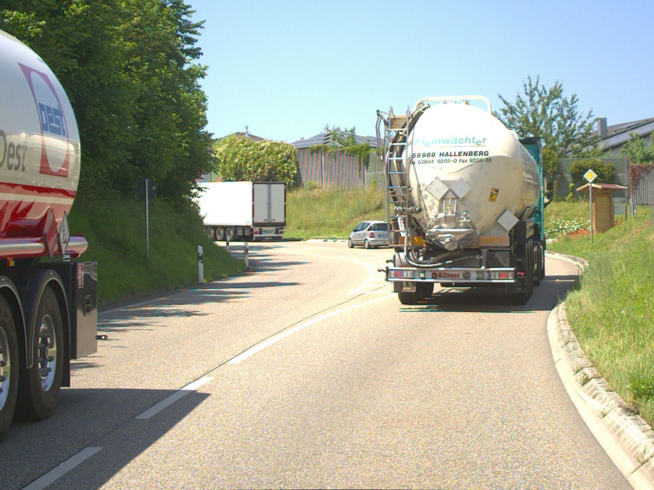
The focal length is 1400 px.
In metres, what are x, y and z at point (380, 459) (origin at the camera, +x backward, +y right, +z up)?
(-9.09, 0.35, -1.38)

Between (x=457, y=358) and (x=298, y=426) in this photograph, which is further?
(x=457, y=358)

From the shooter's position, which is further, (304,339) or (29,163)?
(304,339)

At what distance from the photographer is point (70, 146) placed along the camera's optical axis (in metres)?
11.4

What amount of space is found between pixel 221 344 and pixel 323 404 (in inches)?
243

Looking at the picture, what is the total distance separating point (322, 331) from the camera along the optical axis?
20405 mm

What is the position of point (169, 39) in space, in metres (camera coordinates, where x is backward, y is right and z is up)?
(-51.42, -5.79, 7.49)

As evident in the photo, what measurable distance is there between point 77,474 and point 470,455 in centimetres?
260

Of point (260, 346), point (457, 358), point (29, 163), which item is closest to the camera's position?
point (29, 163)

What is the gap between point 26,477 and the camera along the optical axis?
27.4 ft

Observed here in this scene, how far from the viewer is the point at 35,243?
10.4 m

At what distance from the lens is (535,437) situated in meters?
10.0

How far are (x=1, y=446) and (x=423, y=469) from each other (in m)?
3.04

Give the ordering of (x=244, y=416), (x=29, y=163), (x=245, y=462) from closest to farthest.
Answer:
(x=245, y=462), (x=29, y=163), (x=244, y=416)

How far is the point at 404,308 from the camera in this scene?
2649 cm

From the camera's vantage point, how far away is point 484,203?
24532 millimetres

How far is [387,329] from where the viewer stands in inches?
821

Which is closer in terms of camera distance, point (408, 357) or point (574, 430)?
point (574, 430)

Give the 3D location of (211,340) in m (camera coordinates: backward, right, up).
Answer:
(-18.67, -1.54, -1.26)

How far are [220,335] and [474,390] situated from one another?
7.25 meters

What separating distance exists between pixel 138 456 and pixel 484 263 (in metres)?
16.3

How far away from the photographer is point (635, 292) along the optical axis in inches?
912

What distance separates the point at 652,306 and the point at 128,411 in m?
10.6
